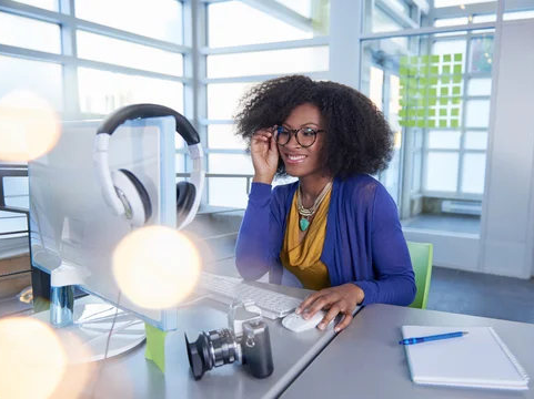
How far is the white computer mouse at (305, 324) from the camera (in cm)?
96.8
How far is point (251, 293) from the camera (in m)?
1.148
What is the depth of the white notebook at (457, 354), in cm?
80.4
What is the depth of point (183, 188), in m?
0.637
